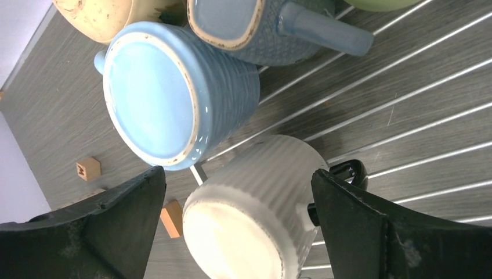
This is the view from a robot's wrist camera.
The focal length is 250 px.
**Mirror this picture across its horizontal midline: is the pale orange block seen at (171, 212) now left or right of centre?**
Left

**If a wipe transition reveals the image starting from the left edge, is the gripper revealed after or before the pale orange block seen at (171, 212)?**
After

**Which would a lidar pulse from the camera bounce back from later: the pale orange block seen at (171, 212) or the light blue cup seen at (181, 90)?**
The pale orange block

